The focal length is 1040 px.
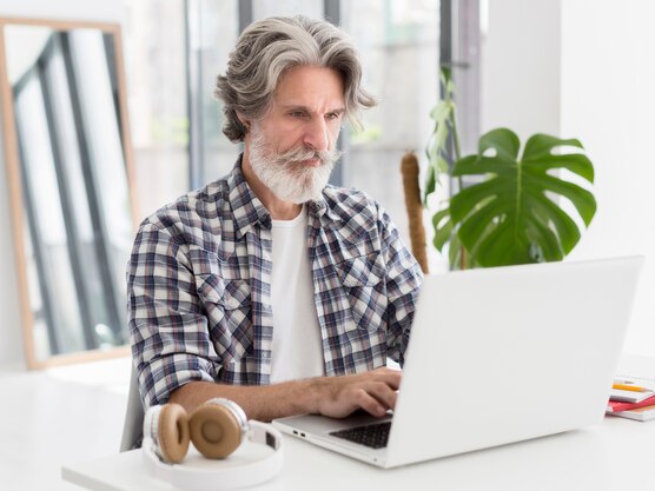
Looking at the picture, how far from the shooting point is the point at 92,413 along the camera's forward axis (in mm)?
4149

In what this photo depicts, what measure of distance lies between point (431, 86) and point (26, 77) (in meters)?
1.97

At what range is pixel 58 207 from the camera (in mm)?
5165

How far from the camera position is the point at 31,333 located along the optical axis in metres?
5.02

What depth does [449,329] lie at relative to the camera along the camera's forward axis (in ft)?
4.31

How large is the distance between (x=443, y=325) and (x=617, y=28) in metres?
2.42

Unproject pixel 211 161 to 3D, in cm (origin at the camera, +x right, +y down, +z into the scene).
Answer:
(-71, -51, 638)

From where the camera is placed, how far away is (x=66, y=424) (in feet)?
13.0

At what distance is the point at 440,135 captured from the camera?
3.52 meters

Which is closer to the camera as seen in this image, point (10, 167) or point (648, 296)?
point (648, 296)

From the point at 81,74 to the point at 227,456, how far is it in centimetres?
422

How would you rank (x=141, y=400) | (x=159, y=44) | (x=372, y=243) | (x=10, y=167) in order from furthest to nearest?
(x=159, y=44), (x=10, y=167), (x=372, y=243), (x=141, y=400)

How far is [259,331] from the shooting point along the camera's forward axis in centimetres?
193

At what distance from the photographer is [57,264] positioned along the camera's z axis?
514 centimetres

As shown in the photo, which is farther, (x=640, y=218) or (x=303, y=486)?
(x=640, y=218)

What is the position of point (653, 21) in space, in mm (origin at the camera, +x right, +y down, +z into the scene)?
(1084, -745, 3461)

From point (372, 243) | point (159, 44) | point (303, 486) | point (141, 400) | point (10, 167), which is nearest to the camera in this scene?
point (303, 486)

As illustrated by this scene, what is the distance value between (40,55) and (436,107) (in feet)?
7.91

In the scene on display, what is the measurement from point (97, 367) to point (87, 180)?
950mm

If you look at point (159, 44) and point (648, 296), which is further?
point (159, 44)

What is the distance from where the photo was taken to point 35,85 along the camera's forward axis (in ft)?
16.7

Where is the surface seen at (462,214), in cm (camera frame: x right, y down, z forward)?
(38, -9, 293)

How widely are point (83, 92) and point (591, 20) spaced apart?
9.17 feet
